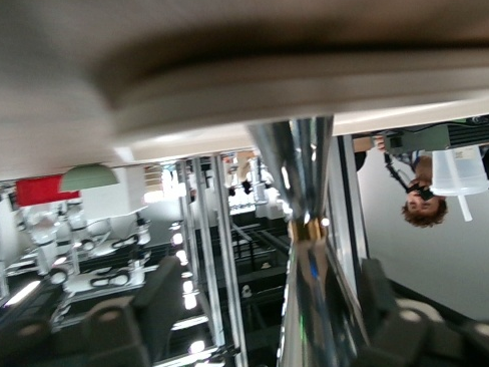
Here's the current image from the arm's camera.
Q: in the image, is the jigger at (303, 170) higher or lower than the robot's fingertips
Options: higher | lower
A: higher
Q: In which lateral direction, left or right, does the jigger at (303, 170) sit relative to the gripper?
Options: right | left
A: right
